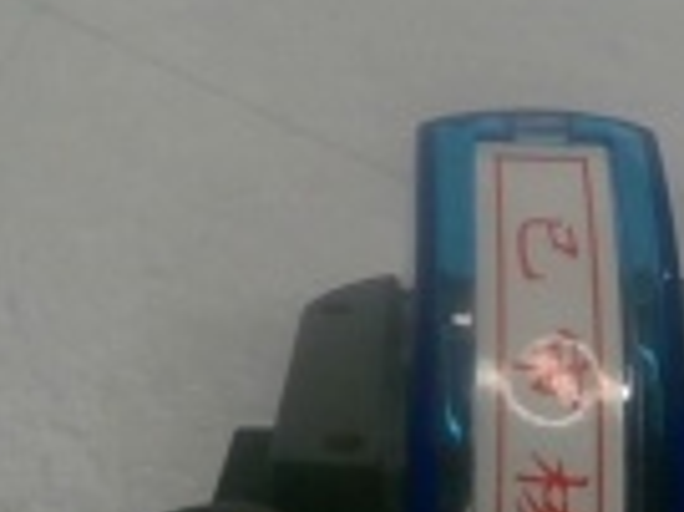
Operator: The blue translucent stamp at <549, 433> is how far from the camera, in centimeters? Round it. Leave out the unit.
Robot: 8
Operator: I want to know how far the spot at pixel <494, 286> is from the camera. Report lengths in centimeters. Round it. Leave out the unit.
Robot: 9
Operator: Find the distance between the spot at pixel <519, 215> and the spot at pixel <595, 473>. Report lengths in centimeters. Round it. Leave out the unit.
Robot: 2
